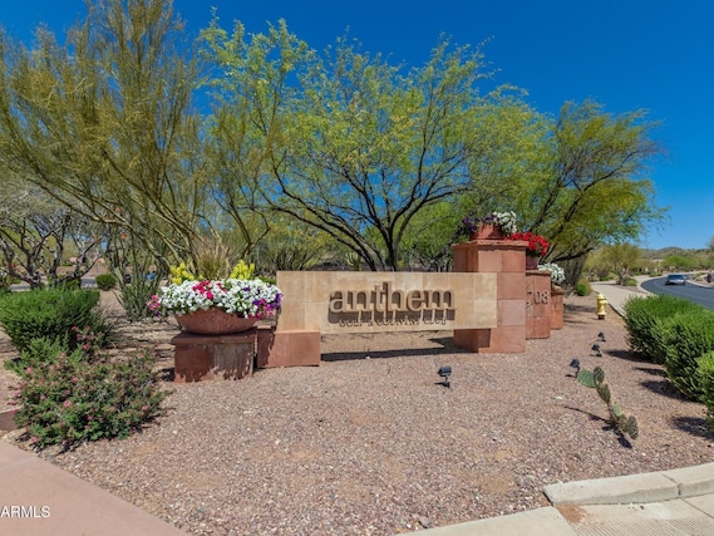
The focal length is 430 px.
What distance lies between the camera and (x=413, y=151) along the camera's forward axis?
10646 millimetres

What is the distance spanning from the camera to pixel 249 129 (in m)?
8.60

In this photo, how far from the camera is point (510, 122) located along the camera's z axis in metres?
10.3

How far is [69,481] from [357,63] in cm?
936

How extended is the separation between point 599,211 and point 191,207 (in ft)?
41.5

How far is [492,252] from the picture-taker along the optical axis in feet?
27.5

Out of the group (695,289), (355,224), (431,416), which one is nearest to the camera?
(431,416)

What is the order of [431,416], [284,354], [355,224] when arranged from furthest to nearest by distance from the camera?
[355,224]
[284,354]
[431,416]

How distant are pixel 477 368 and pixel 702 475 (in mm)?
3823

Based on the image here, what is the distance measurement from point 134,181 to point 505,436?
22.7 feet

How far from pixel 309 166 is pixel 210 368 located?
586 centimetres

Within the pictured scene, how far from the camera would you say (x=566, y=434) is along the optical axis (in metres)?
4.13

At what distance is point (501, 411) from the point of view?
4.86m

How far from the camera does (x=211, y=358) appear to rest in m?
6.02

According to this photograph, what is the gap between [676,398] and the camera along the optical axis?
5.57m

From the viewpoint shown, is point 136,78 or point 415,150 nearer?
point 136,78

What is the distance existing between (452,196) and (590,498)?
998 centimetres

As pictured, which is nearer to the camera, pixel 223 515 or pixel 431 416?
pixel 223 515

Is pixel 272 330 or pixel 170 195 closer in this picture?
pixel 272 330

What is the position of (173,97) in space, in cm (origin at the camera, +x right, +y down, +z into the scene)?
(-308, -287, 735)

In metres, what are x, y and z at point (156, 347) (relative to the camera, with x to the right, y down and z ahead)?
(-3.96, 1.56, 8.63)

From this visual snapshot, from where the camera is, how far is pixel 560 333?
11314 mm

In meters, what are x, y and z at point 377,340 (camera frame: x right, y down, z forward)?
(0.46, 1.67, 9.97)
